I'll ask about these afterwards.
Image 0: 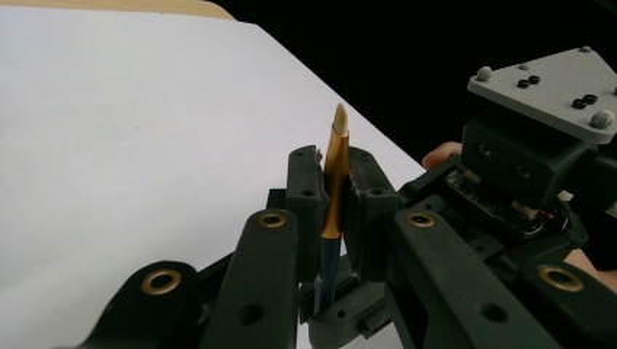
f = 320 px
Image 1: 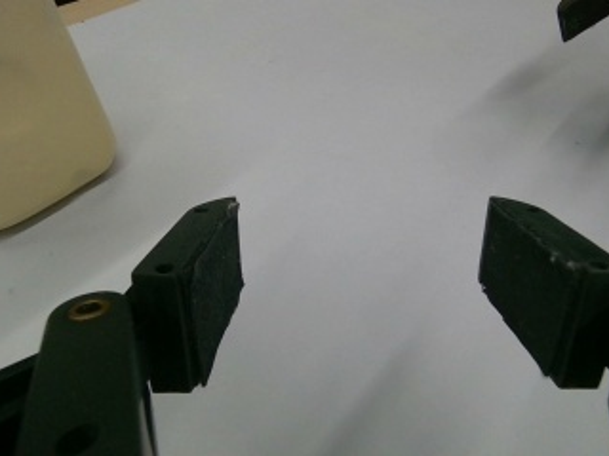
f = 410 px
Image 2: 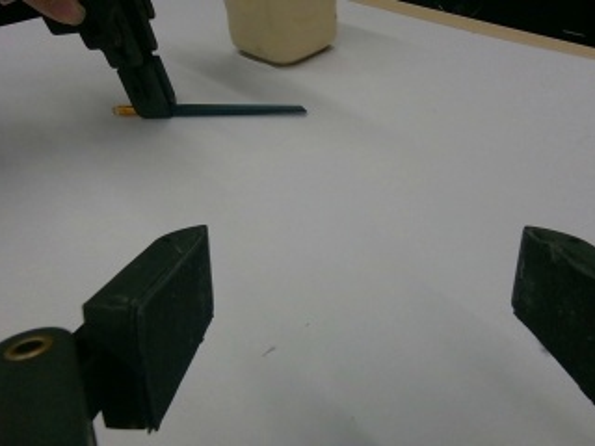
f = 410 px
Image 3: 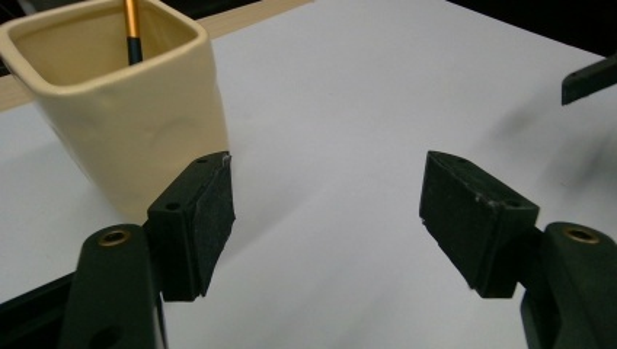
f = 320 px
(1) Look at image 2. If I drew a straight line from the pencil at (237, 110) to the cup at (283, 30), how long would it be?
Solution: About 9 centimeters.
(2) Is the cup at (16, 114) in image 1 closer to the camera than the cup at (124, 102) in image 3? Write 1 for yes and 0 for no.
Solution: 0
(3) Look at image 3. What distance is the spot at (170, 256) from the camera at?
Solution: About 7 centimeters.
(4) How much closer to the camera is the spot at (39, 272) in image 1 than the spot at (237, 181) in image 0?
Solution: 9 centimeters.
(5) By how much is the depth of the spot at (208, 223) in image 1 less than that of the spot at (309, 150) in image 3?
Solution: 18 centimeters.
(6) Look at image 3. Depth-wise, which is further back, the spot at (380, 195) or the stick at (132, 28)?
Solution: The spot at (380, 195).
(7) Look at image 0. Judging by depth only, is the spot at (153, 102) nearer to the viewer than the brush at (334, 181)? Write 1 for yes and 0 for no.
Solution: 0
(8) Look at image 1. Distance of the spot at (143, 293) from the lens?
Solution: About 7 centimeters.
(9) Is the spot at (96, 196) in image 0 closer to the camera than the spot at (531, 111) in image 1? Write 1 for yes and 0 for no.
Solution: 1
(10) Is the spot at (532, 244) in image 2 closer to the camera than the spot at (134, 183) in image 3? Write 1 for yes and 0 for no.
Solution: 1
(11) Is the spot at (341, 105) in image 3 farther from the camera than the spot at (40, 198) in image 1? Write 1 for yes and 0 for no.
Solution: 1
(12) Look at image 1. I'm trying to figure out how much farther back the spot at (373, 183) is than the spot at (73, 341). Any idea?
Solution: About 16 centimeters.
